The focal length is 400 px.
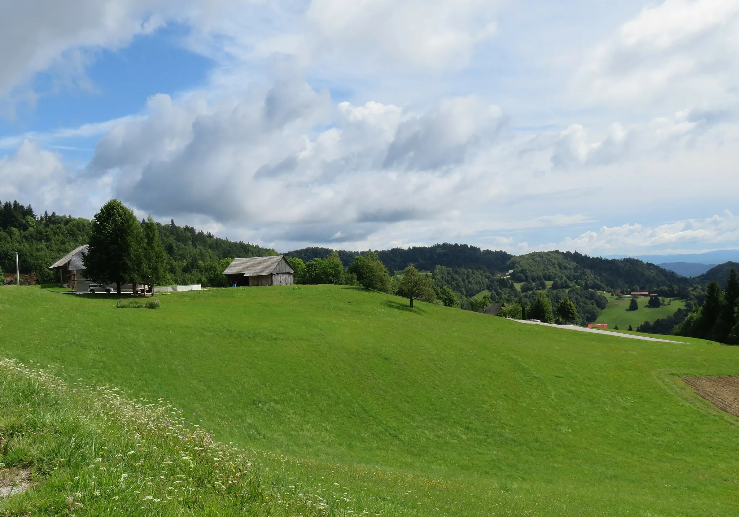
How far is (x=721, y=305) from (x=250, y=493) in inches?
4003

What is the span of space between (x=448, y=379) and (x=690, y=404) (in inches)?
769

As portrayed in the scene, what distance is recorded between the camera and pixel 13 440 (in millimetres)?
7168

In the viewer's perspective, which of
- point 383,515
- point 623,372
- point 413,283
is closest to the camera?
point 383,515

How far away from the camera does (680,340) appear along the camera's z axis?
218 ft

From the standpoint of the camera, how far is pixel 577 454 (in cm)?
2333

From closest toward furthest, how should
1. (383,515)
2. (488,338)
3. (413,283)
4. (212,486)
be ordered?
(212,486) < (383,515) < (488,338) < (413,283)

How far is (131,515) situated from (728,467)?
96.7 ft

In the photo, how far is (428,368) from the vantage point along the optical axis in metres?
33.8

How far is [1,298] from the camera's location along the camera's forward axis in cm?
3659

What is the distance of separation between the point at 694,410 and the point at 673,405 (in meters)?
1.32

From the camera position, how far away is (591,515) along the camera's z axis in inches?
579

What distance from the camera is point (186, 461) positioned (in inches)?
328

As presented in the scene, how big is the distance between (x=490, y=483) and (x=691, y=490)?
986 centimetres

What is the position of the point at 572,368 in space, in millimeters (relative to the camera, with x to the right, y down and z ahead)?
(19578, 10616, 38531)

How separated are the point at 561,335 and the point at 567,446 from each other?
3904 centimetres

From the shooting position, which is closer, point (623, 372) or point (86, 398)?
point (86, 398)

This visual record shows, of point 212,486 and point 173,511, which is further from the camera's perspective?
point 212,486

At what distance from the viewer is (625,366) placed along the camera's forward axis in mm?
41438

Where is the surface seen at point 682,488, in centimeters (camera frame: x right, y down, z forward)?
(1510, 1108, 1925)

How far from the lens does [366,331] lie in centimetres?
4409

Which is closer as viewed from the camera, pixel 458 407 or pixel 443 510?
pixel 443 510

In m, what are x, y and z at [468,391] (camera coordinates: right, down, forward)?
(7.60, 10.20, 30.53)
